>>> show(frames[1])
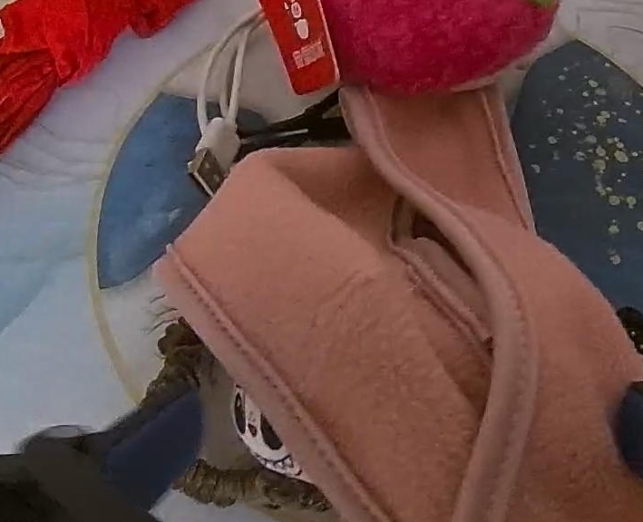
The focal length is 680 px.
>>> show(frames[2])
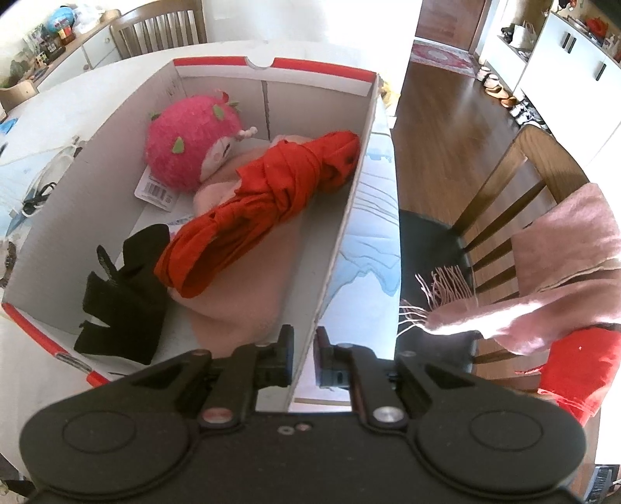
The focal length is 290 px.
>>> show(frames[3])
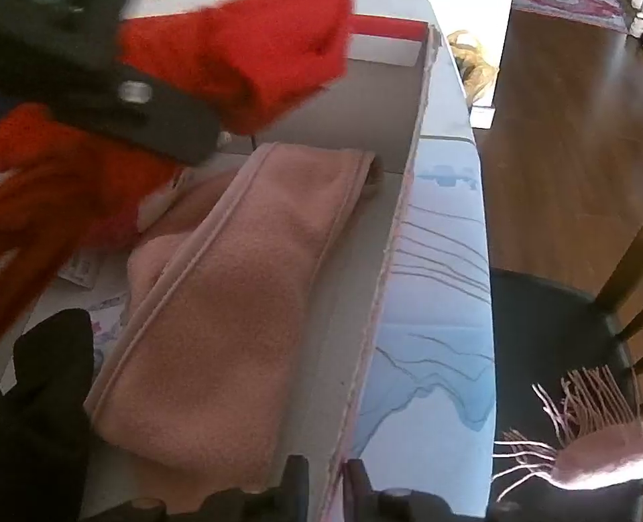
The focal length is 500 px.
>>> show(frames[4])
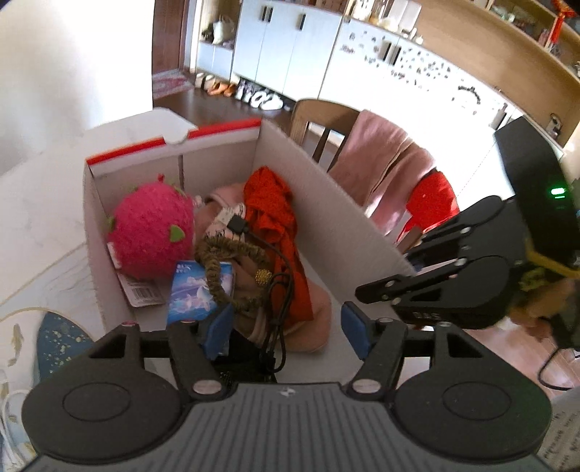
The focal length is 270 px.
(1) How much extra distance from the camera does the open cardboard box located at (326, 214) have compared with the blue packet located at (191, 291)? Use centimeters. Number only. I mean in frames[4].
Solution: 6.0
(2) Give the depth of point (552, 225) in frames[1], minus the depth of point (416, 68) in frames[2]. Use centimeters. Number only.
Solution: -144.4
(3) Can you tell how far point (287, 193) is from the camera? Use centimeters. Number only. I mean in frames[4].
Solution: 27.7
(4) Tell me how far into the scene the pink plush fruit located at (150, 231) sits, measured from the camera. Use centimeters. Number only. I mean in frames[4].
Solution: 20.1
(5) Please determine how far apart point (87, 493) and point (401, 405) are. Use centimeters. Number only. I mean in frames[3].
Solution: 15.4
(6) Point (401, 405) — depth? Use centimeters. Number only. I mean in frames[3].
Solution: 22.2
